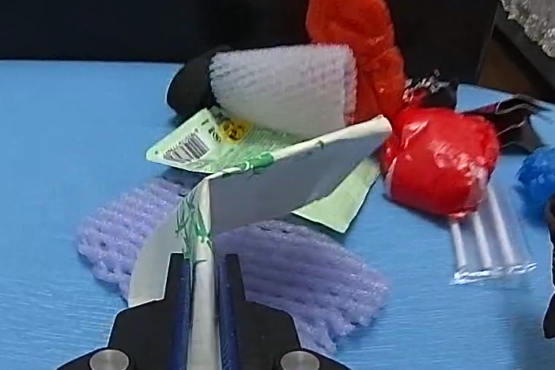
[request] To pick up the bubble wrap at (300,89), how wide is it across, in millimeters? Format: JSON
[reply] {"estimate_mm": 46}
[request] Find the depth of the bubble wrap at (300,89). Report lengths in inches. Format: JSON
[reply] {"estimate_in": 9.8}
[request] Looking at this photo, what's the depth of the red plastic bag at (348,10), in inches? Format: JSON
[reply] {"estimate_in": 10.6}
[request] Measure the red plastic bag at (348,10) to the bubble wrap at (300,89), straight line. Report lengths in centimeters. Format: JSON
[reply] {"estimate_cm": 6.4}
